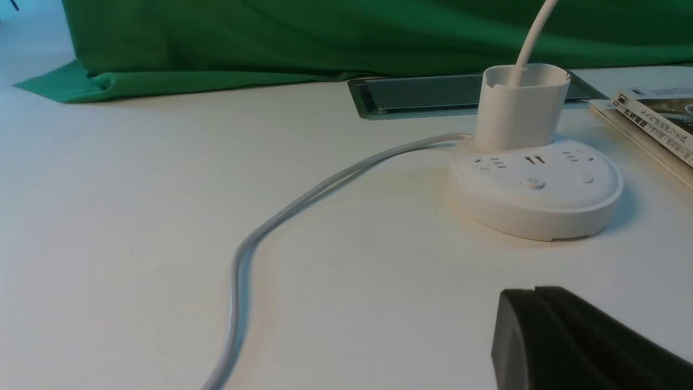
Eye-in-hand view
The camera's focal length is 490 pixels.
* **nearer item, the point at (515, 177) vs the point at (260, 156):** The point at (515, 177).
* **camera range to the point at (113, 149):** 48.2cm.
* **measured depth of the point at (91, 133):** 50.9cm.
* **Euclidean distance the point at (515, 177) to the point at (240, 319):** 22.3cm.
* **the point at (376, 215) distance from lens:** 39.1cm.
* **the point at (91, 133) ↔ the point at (260, 156) distance:** 18.9cm.
* **true distance the point at (546, 38) to the point at (376, 215):** 39.3cm.
